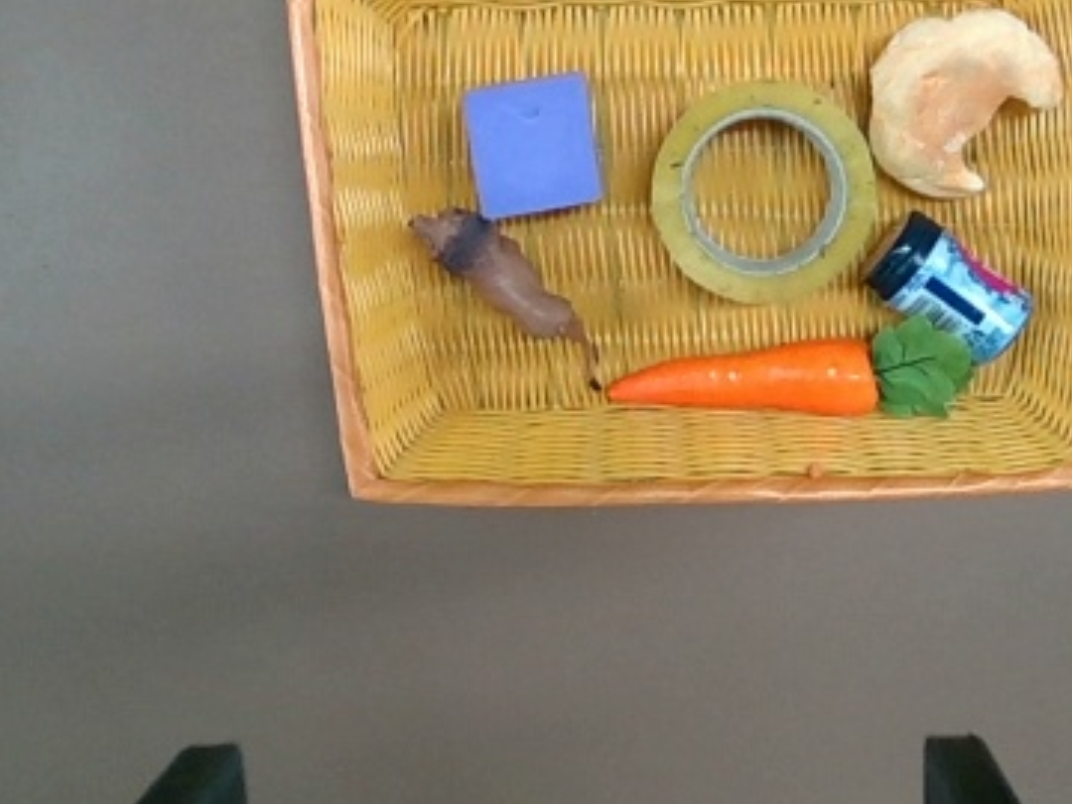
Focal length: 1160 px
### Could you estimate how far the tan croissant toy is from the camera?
22.0 inches.

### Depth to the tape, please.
22.7 inches.

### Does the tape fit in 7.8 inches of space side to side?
Yes.

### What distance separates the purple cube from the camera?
22.0 inches.

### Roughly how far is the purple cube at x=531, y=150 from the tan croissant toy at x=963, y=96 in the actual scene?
8.3 inches.

